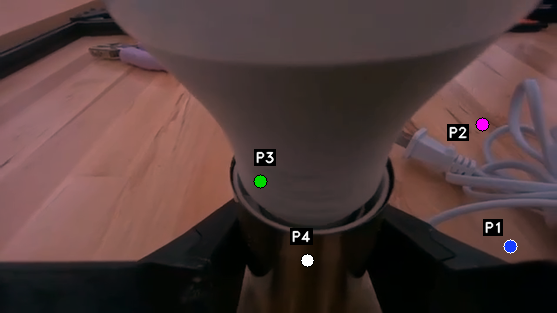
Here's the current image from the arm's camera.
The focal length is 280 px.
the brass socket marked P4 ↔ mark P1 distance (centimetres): 12
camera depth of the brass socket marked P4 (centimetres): 7
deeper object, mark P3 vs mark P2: mark P2
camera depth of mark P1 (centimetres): 13
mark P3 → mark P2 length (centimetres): 23
